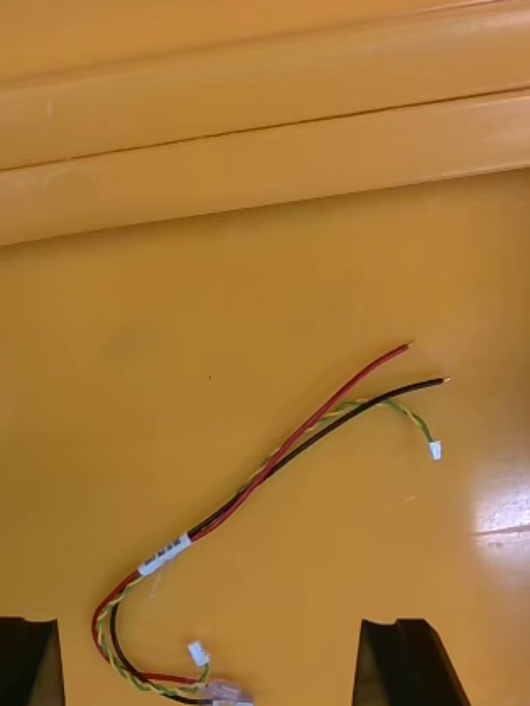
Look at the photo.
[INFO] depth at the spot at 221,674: 10.6 inches.
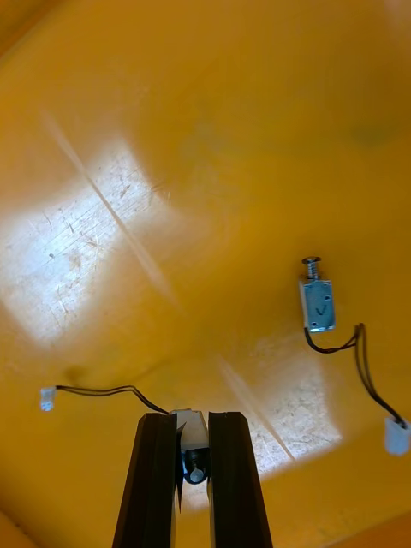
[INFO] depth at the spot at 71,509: 7.0 inches.
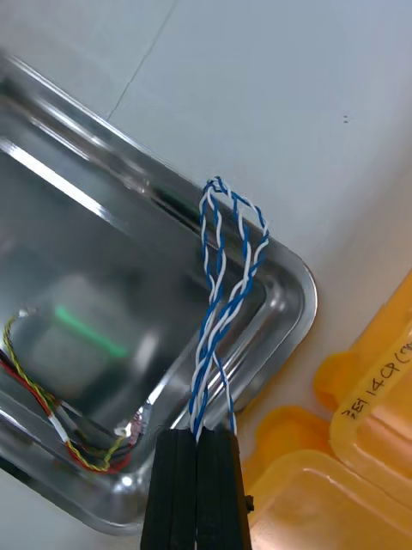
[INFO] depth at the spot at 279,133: 9.3 inches.
